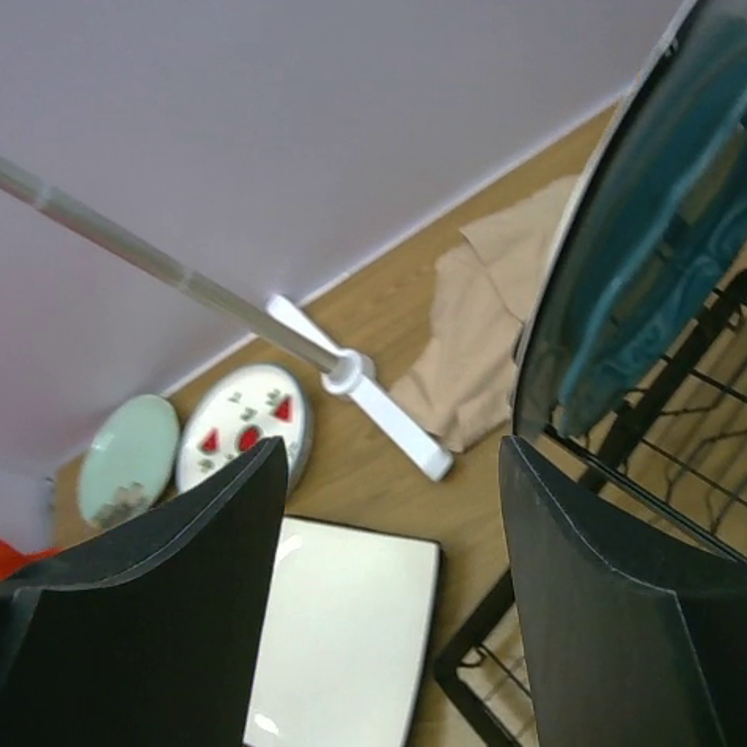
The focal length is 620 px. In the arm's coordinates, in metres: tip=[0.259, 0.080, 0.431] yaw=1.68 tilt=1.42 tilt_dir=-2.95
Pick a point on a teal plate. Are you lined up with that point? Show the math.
Teal plate: pixel (702, 145)
Where the gripper would land if it went straight down: (687, 634)
Gap right in the image ~ 0.087 m
Gap up in the image ~ 0.086 m
Image right, in the arm's axes = (cos(yaw), sin(yaw)) = (cos(1.68), sin(1.68)) = (-0.109, 0.994)
Image up, in the arm's axes = (-sin(yaw), cos(yaw)) = (-0.994, -0.109)
Move = gap right * image right + gap up * image up = 0.087 * (-0.109, 0.994) + 0.086 * (-0.994, -0.109) = (-0.095, 0.077) m
Target = tip + move = (0.259, 0.080) + (-0.095, 0.077) = (0.164, 0.157) m
Length of the move = sqrt((-0.095)**2 + 0.077**2) = 0.122 m
Lined up (within 0.02 m)? 0.122 >= 0.02, so no
